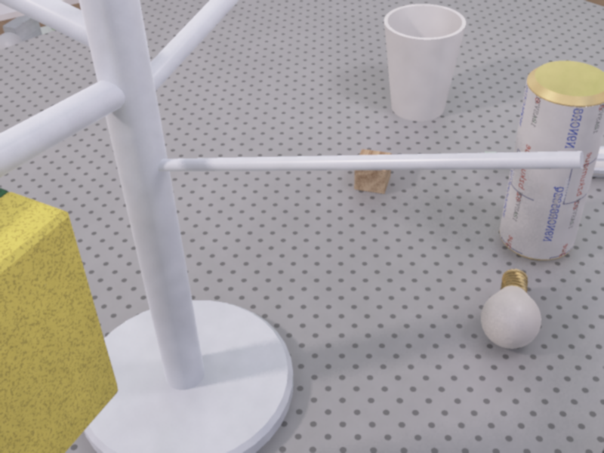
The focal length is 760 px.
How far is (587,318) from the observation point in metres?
0.50

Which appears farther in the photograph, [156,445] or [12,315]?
[156,445]

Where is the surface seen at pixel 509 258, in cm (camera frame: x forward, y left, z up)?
(54.4, -14.9, -2.3)

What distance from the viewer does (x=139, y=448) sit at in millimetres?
416

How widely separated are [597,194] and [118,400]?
1.295ft

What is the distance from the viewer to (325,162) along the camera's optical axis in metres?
0.30

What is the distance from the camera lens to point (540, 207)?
0.51m

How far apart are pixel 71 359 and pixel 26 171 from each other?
39.6 cm

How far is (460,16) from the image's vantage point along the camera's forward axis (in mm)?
654

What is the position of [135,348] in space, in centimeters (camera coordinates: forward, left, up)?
(47.1, 10.3, -7.6)

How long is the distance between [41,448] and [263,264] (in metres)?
0.27

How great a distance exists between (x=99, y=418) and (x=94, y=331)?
0.507 feet

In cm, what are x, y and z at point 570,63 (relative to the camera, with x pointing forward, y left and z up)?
(48.7, -17.2, 10.5)

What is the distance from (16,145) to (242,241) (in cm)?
30.2

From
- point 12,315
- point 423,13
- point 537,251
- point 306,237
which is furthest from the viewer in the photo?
point 423,13

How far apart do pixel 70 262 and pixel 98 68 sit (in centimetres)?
8.8

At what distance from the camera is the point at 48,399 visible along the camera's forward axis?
0.28 m

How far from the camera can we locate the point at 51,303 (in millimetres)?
269

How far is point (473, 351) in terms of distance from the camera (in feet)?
1.57

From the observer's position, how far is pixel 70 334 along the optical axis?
28.4cm

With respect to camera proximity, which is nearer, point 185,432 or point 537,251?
point 185,432

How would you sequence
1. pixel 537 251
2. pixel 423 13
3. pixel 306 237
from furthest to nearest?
pixel 423 13 → pixel 306 237 → pixel 537 251
